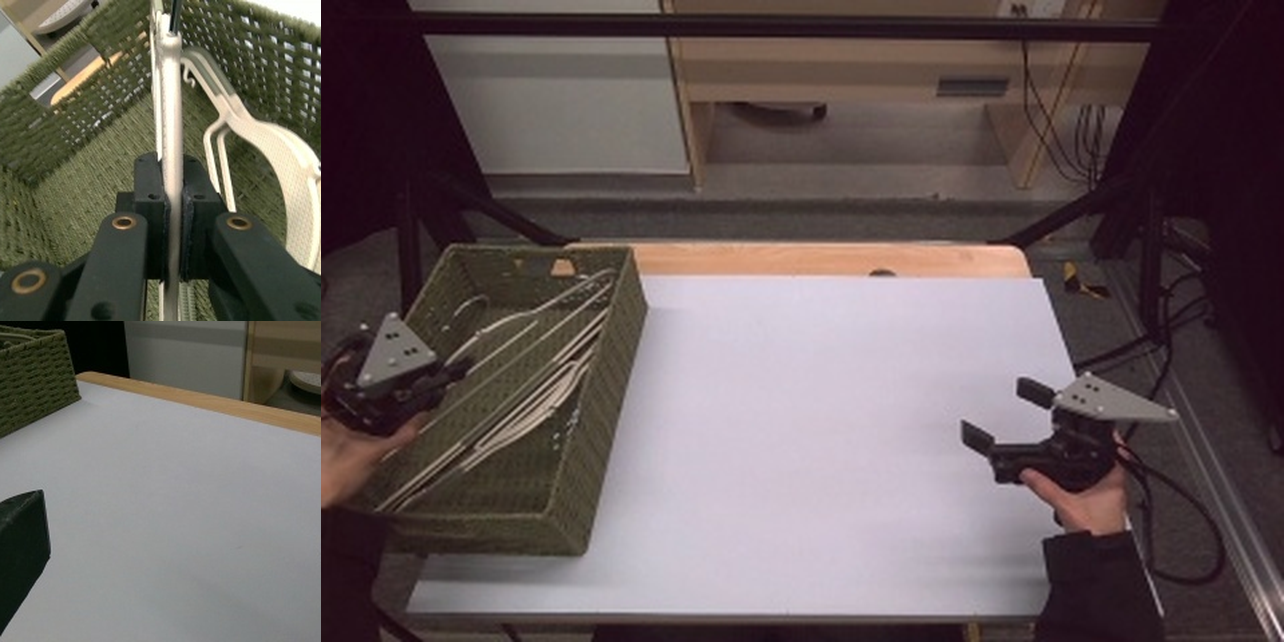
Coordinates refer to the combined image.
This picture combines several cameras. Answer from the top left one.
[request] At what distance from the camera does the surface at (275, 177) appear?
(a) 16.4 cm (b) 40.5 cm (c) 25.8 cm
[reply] c
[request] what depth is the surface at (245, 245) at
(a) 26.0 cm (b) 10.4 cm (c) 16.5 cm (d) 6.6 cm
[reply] d
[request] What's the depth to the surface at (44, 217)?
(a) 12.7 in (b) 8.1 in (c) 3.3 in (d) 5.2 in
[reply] a
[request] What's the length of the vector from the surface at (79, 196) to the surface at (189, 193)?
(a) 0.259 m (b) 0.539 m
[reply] a
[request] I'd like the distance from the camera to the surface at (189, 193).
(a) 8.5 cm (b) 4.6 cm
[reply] a
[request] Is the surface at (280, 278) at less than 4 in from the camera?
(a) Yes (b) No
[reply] a
